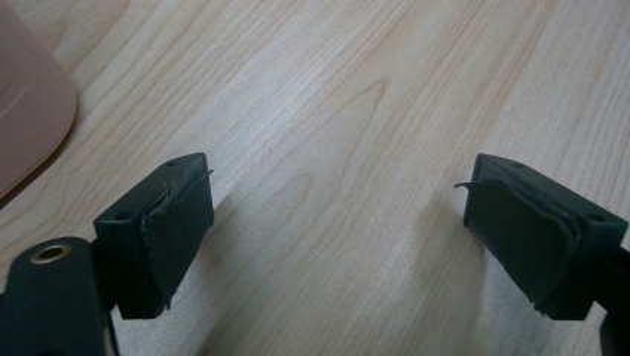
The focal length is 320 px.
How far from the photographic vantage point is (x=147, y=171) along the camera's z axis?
0.350 ft

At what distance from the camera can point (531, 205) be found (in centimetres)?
6.8

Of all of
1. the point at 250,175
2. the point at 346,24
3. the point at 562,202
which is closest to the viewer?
the point at 562,202

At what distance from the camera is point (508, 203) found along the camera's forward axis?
0.074m

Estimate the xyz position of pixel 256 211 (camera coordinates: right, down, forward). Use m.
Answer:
(-0.018, 0.011, 0.101)

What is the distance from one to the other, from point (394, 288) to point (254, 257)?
41 mm

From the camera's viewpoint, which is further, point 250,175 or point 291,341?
point 250,175

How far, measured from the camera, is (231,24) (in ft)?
0.446

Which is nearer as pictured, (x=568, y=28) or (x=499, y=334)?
(x=499, y=334)

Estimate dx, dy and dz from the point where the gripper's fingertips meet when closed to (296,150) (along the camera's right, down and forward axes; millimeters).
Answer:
(-17, -16, -2)

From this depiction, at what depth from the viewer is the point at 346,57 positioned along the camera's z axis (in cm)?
12.9

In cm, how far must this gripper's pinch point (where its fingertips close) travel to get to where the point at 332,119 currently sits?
2.8

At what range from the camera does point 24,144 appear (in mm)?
96

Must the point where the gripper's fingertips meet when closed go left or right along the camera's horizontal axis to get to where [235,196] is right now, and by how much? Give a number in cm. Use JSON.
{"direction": "left", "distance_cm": 3.6}

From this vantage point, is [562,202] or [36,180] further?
[36,180]

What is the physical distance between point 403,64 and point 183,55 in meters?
0.088

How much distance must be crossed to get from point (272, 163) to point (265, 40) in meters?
0.057

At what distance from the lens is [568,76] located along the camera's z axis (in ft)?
0.413

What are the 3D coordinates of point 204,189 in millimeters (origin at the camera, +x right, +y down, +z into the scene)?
(-29, 3, 86)

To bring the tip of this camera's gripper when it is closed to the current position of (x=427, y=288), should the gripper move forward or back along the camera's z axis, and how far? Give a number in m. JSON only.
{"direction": "back", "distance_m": 0.021}

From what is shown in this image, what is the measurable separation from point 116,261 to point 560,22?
18.4 centimetres

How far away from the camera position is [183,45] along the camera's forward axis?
0.429ft

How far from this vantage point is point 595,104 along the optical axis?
0.120 meters

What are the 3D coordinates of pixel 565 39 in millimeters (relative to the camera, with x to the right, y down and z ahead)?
(106, -58, 134)

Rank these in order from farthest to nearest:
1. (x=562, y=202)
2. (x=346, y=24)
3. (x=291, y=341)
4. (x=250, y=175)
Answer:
(x=346, y=24), (x=250, y=175), (x=291, y=341), (x=562, y=202)
